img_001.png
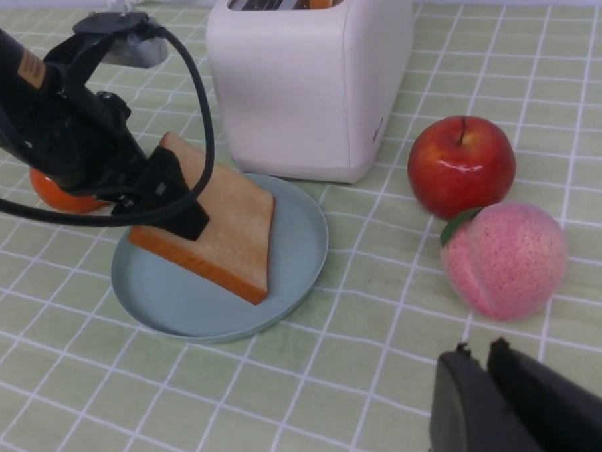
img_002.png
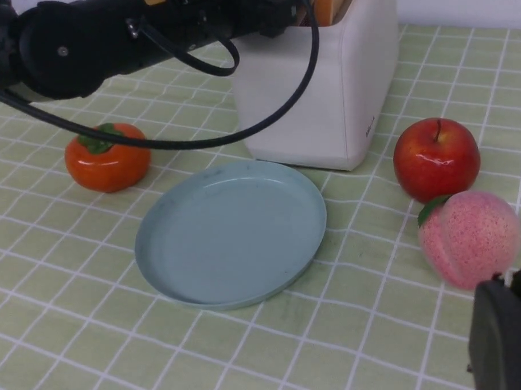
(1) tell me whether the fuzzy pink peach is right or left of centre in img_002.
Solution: Right
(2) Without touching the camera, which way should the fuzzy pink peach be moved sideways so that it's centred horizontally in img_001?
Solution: Left
